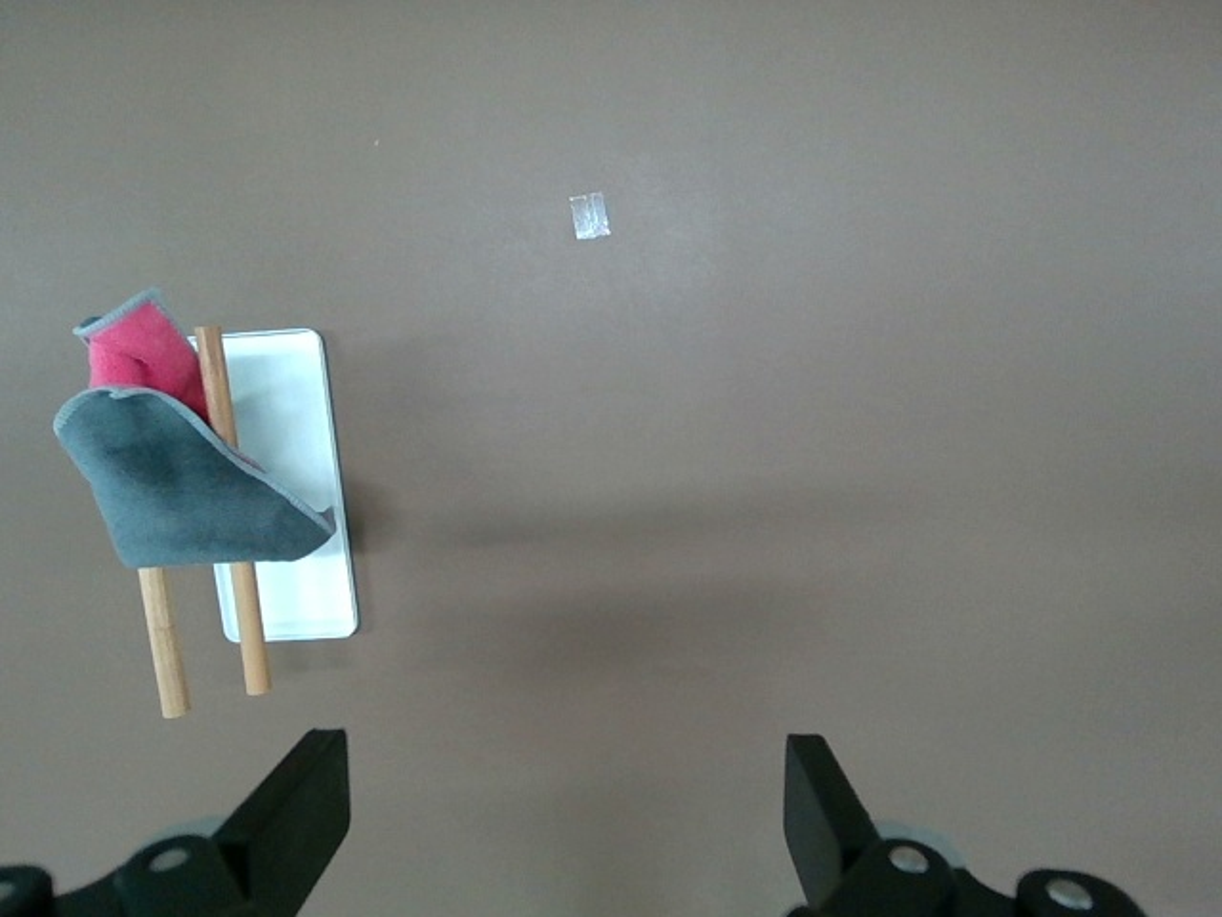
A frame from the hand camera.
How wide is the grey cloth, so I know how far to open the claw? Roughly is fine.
9 cm
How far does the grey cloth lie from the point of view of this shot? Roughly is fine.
43 cm
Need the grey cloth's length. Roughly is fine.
14 cm
